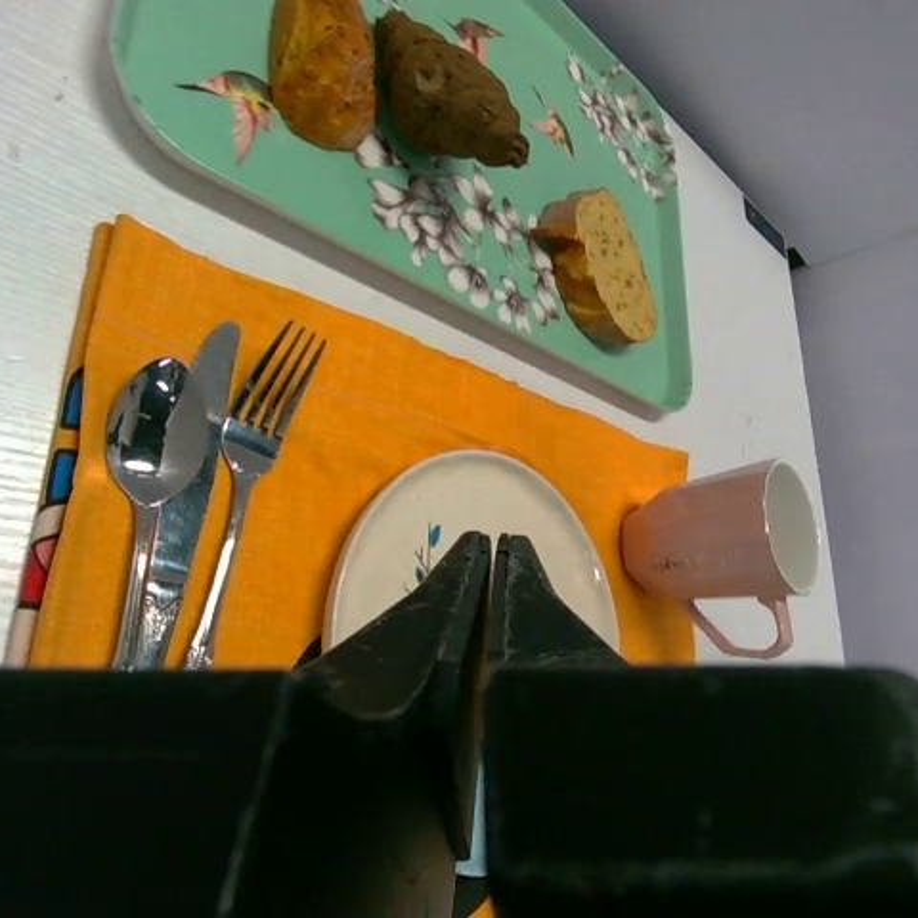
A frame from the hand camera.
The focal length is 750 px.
| lateral correction for the pink mug | right: 5.1 in |
| fingers closest to the bread located at <320, 48> or the plate located at <461, 492> | the plate |
| end effector to the pink mug axial | 6.6 in |
